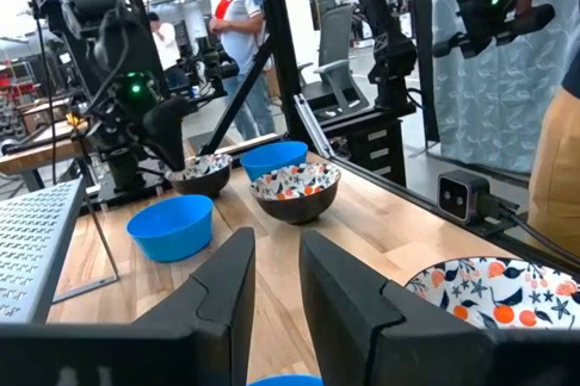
With x increasing rightward, is the step dx from the image centre to the blue bowl seen at <180, 234> positive?
no

If I push the white floral-patterned mini bowl seen at <499, 292> from its left side, will it move toward the centre or away from the centre of the photo?
away from the centre

Would the white floral-patterned mini bowl seen at <499, 292> sit on the right once the photo is rotated through 180 degrees?
no

